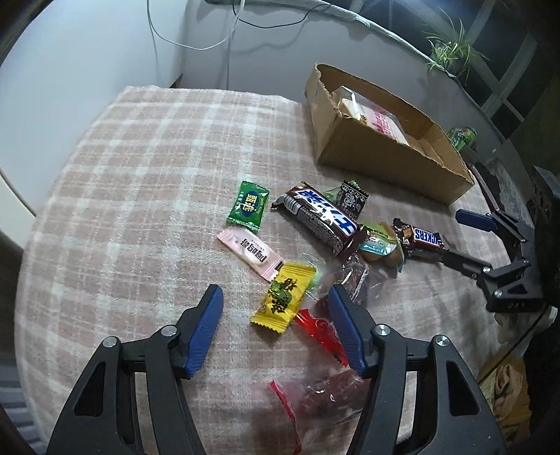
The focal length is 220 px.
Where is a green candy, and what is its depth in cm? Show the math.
Location: (247, 209)
Edge pixels: (235, 200), (263, 211)
Apparent size = sqrt((263 - 235)**2 + (211 - 200)**2) = 30 px
Real size ~ 2.3 cm
Distance = focal length * real size / apparent size = 220 * 2.3 / 30 = 16.9 cm
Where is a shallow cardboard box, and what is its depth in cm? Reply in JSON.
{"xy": [430, 168], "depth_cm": 19.3}
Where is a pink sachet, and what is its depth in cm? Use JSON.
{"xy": [244, 242], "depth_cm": 14.8}
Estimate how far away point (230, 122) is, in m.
0.21
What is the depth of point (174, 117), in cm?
20.1
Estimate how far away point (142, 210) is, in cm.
14.4
